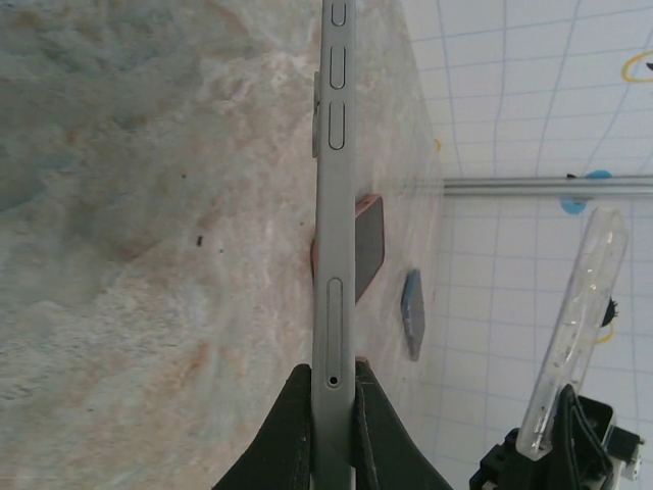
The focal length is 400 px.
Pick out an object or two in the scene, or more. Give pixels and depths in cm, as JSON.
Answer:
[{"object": "phone", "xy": [334, 205], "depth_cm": 8.2}]

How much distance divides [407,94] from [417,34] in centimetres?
9.2

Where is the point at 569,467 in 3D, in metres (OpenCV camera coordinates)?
(0.151, 0.135, 0.244)

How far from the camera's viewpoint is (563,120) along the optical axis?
66.6cm

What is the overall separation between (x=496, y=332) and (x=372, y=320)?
0.524 metres

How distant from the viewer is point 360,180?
360 mm

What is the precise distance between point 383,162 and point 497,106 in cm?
35.1

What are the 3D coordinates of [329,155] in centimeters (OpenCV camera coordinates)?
(0.1, -1.9, 8.3)

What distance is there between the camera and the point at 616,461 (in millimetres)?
302

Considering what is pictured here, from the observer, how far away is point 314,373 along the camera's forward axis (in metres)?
0.077

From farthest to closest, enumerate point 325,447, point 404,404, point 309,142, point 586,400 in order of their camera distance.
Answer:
point 404,404 > point 586,400 > point 309,142 > point 325,447

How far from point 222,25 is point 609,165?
0.846 metres

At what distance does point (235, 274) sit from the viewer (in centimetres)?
19.5

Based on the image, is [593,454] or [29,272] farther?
[593,454]

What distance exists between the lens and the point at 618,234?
0.230 metres

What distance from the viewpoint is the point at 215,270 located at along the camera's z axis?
0.595ft

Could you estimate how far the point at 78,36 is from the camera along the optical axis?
118 millimetres

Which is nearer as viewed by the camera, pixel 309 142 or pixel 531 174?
pixel 309 142
